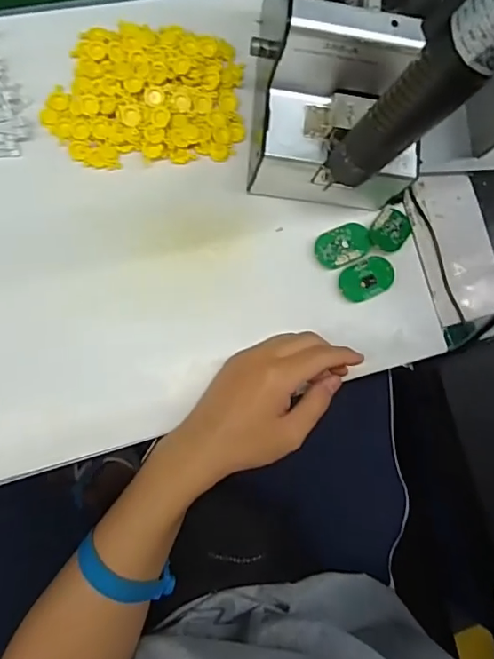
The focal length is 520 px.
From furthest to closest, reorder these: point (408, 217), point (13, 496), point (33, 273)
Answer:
point (13, 496) → point (408, 217) → point (33, 273)

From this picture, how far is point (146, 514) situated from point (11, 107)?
0.345 metres

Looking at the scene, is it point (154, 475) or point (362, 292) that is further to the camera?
point (362, 292)

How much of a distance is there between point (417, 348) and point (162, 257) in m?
0.242

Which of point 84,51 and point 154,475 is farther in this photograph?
point 84,51

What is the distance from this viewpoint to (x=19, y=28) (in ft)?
1.473

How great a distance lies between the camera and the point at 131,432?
426 millimetres

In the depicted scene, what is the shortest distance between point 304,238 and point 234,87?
15.1cm

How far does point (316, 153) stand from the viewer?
0.397 m

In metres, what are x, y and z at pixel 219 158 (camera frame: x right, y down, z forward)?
(-0.025, -0.152, 0.461)

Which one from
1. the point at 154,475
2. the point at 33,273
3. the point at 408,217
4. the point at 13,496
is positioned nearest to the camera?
the point at 154,475

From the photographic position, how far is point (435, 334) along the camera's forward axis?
476mm

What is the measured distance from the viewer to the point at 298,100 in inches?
15.47

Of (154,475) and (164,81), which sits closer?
(154,475)

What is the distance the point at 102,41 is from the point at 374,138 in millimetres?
268

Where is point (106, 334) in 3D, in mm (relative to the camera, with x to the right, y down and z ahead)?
(-119, 4, 439)

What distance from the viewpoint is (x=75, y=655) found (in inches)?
15.39

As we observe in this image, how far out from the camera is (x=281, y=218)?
18.25 inches

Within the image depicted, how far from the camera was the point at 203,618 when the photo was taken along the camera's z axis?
495mm

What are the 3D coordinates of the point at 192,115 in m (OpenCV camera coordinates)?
(-0.048, -0.187, 0.453)

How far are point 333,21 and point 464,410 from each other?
418 mm

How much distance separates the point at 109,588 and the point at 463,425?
1.311 ft

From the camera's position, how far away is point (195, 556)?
1.697 ft
